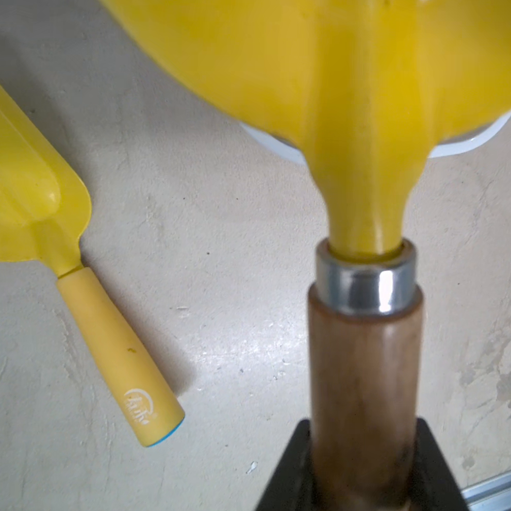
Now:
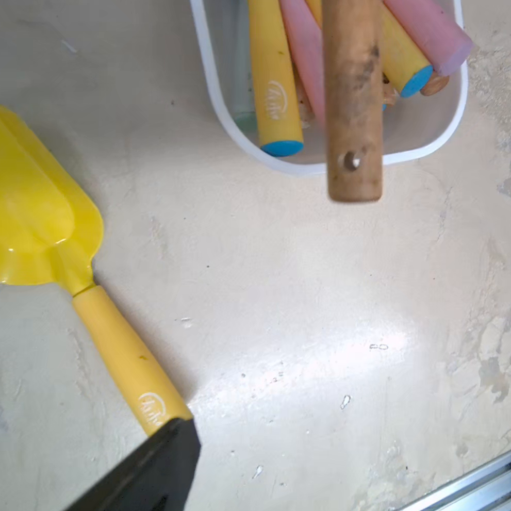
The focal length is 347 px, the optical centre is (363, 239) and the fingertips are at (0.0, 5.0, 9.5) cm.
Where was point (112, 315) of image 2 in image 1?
[100, 301]
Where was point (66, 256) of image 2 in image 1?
[51, 234]
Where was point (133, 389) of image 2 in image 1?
[119, 383]
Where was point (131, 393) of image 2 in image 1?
[118, 388]
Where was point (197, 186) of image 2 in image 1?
[199, 163]
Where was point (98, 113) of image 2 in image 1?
[88, 70]
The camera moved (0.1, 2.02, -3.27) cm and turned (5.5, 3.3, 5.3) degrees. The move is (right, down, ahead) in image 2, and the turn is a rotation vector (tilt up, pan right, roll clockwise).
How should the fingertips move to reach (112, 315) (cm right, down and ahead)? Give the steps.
In image 1: (100, 301)
Lens distortion: small
Without the rotation = (100, 301) rotated by (-5.5, -3.3, -5.3) degrees = (69, 367)
Disparity in y = 367 − 315 = 52 px
Pixels from centre = 367 − 239 = 128 px
Depth = (focal length × move down − pixels from centre × move ahead) ÷ disparity = (347 × 2.02 − 128 × (-3.27)) ÷ 52 = (700.94 − (-418.56)) ÷ 52 = 1119.5 ÷ 52 = 21.5 cm
Right of the camera ≈ -15.6 cm
Down from the camera ≈ 4.4 cm
From the fingertips = (right, down, depth) − fingertips = (-15.6, 4.4, 21.5) − (0.0, 5.0, 9.5) = (-15.6, -0.6, 12.0) cm
Between the fingers? no
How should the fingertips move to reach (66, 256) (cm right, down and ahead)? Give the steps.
In image 1: (51, 234)
Lens distortion: small
Without the rotation = (51, 234) rotated by (-5.5, -3.3, -5.3) degrees = (13, 300)
Disparity in x = 13 − 66 = -53 px
Pixels from centre = 13 − 363 = -350 px
Depth = (focal length × move right − pixels from centre × move ahead) ÷ disparity = (347 × 0.1 − (-350) × (-3.27)) ÷ (-53) = (34.7 − 1144.5) ÷ (-53) = -1109.8 ÷ (-53) = 20.9 cm
Right of the camera = (x − centre x) × depth ÷ focal length = (66 − 363) × 20.9 ÷ 347 = -17.9 cm
Down from the camera = (y − centre y) × depth ÷ focal length = (256 − 239) × 20.9 ÷ 347 = 1.0 cm
From the fingertips = (right, down, depth) − fingertips = (-17.9, 1.0, 20.9) − (0.0, 5.0, 9.5) = (-17.9, -4.0, 11.4) cm
Between the fingers? no
